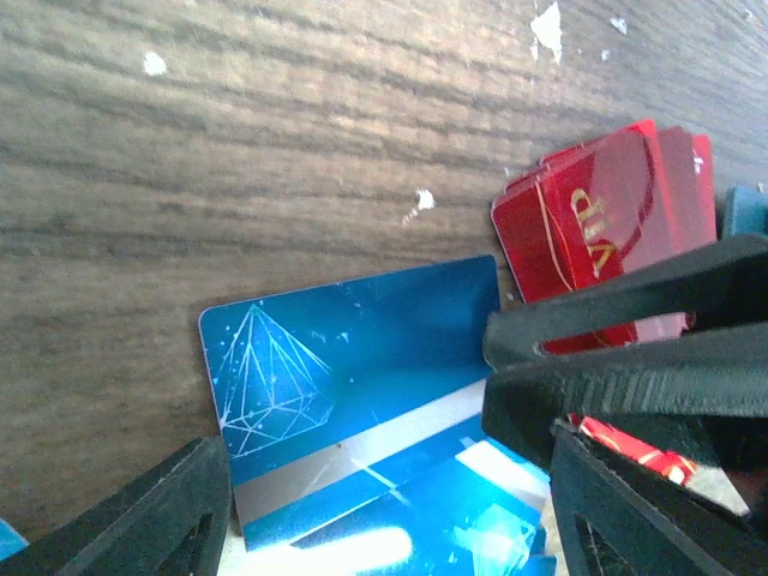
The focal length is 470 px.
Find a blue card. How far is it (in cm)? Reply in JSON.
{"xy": [348, 383], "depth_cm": 11.2}
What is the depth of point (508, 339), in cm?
13.2
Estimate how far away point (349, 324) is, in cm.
11.2
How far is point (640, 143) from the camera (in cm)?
16.3
